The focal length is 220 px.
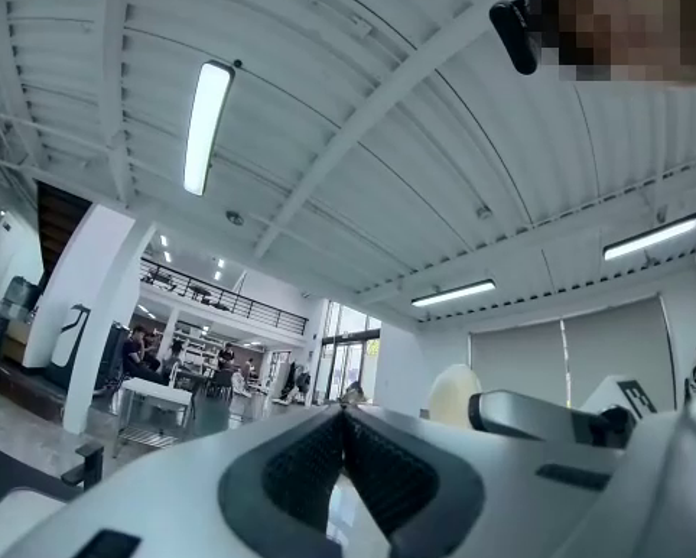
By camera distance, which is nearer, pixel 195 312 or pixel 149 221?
pixel 149 221

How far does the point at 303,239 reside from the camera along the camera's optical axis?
2.367 m

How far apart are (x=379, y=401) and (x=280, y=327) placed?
3.986 metres

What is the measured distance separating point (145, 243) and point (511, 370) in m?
5.881

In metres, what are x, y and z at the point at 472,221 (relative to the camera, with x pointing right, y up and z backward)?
(1.241, 0.583, -2.019)

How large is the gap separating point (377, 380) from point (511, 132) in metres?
5.294

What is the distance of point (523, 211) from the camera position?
68.33 inches

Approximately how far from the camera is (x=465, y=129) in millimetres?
1272

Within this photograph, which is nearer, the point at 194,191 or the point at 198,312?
the point at 194,191

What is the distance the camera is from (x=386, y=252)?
2698 millimetres

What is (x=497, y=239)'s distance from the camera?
215.2cm

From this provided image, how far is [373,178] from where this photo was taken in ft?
5.828

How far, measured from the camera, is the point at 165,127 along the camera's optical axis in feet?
4.393

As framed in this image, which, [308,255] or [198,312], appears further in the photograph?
[198,312]

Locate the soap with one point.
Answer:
(454, 395)

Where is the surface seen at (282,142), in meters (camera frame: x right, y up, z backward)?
(-0.499, 1.084, -1.544)

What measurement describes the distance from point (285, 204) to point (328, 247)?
87.9cm

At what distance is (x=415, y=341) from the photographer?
4737 mm
